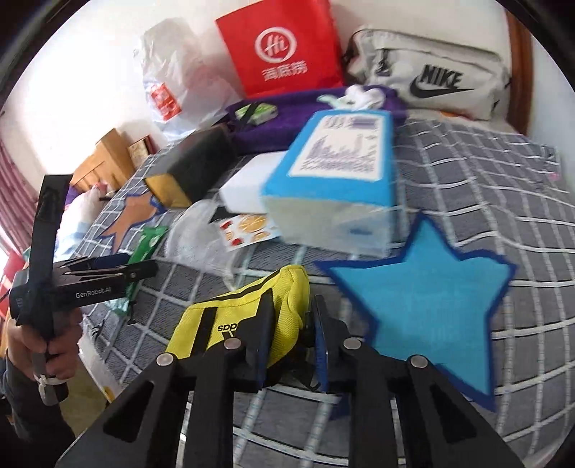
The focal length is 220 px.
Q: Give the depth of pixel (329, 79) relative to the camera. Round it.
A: 36 cm
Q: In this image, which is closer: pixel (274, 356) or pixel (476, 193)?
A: pixel (274, 356)
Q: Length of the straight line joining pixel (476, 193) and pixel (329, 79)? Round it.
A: 36 cm
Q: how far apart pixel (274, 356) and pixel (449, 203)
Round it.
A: 20 cm
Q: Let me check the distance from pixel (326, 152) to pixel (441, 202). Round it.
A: 12 cm
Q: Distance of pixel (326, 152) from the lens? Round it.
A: 16 cm
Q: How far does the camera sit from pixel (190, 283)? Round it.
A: 19 cm
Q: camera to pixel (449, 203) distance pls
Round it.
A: 17 cm
